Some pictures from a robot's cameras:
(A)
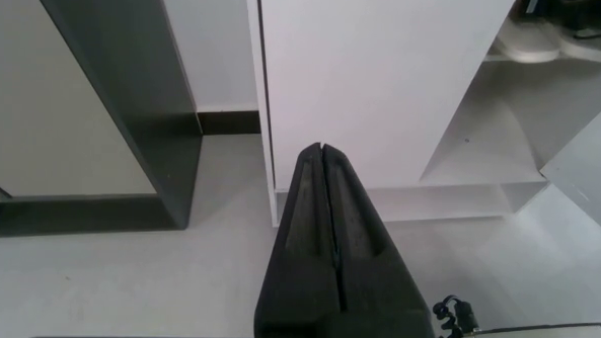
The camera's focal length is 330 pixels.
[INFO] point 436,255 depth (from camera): 55 cm
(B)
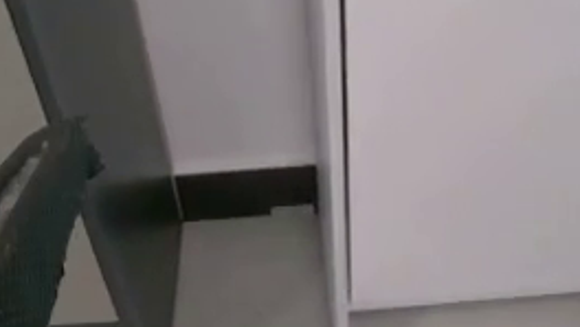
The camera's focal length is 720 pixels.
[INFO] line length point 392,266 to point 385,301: 4 cm
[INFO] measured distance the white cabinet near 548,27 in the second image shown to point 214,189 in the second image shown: 42 cm
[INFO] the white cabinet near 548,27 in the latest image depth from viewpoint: 41 cm
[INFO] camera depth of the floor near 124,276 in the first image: 52 cm
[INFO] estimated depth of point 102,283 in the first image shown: 51 cm
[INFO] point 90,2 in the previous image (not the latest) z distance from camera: 31 cm
